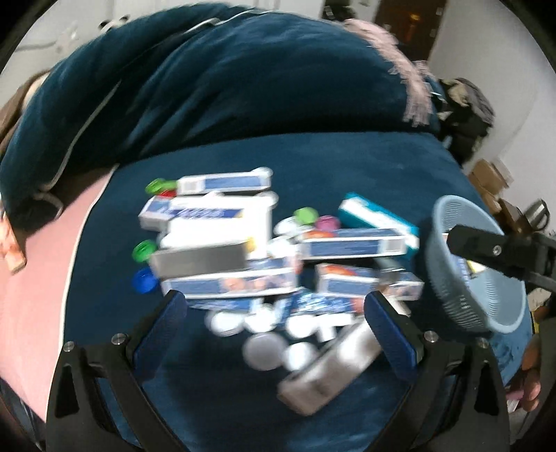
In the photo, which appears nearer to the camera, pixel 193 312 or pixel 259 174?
pixel 193 312

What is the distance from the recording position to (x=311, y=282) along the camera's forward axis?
236 mm

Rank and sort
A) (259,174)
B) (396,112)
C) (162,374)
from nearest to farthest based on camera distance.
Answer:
1. (162,374)
2. (259,174)
3. (396,112)

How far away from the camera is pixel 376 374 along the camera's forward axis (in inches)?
6.94

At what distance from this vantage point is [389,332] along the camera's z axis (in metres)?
0.08

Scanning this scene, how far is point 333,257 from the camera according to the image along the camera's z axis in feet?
0.75

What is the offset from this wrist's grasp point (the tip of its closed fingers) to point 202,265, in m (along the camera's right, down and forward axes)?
(-0.066, -0.005, 0.052)

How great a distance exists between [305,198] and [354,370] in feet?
0.83

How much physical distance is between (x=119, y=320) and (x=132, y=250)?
0.10 m

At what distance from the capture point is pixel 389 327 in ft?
0.26

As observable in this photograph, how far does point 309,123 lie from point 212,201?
13.49 inches

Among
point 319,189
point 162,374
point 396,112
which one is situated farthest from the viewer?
point 396,112

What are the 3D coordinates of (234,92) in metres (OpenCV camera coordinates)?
(-0.077, -0.257, 0.326)

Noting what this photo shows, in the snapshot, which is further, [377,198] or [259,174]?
[377,198]

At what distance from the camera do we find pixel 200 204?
0.21 metres

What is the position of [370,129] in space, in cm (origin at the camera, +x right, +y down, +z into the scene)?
(26.2, -28.7, 50.3)

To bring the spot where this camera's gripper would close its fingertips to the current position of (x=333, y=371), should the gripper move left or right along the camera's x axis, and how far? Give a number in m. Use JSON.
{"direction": "right", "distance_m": 0.047}

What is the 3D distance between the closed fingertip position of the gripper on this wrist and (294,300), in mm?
83

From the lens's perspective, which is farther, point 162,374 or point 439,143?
point 439,143

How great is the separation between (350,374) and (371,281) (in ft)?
0.32

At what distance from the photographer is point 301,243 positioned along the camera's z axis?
229mm

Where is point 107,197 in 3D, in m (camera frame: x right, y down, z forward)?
(-0.305, -0.063, 0.292)

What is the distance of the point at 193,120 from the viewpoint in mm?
341

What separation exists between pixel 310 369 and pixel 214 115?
41.6cm

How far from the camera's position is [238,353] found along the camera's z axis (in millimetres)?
188

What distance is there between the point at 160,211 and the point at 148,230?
0.05 metres

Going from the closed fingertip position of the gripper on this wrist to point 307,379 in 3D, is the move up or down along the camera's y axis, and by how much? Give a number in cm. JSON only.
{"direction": "down", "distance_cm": 8.5}
